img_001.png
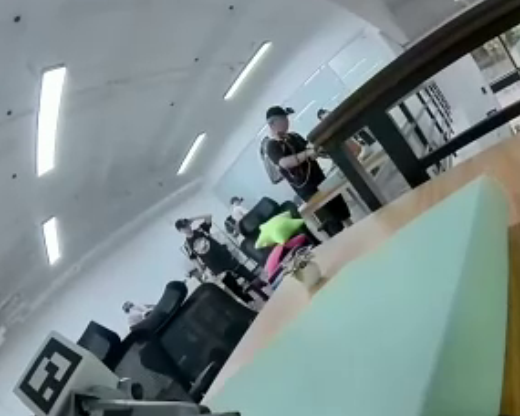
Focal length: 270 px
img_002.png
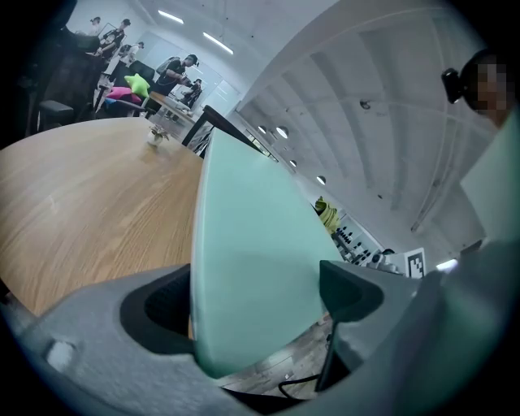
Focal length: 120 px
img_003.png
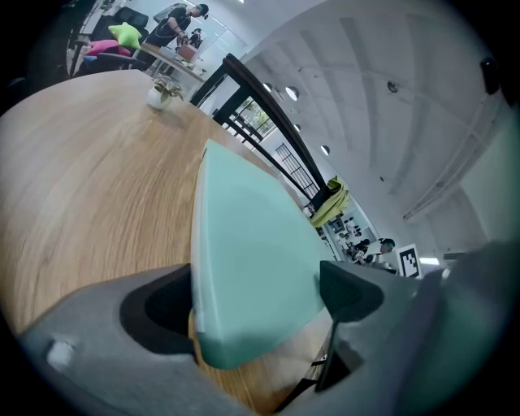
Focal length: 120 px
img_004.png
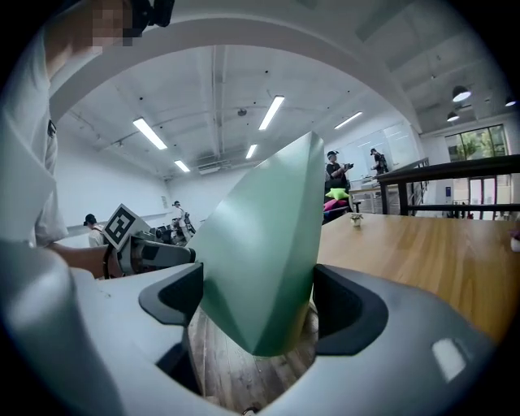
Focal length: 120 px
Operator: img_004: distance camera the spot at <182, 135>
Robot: 2.90 meters.
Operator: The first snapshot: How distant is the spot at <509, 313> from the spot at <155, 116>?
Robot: 5.67 meters.
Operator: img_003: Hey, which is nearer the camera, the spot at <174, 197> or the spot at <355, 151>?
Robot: The spot at <174, 197>.
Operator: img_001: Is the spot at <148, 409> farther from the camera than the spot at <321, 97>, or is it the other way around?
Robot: The spot at <321, 97>.
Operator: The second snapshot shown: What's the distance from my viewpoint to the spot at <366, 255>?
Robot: 4.46 meters.
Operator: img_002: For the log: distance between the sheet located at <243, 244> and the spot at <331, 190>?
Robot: 6.99 meters.
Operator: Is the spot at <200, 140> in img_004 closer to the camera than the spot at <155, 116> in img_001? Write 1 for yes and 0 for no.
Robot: 1
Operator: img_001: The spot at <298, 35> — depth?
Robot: 4.94 meters.
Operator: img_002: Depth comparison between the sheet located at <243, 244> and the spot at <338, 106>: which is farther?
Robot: The spot at <338, 106>.
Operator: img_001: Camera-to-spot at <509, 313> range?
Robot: 0.14 meters.
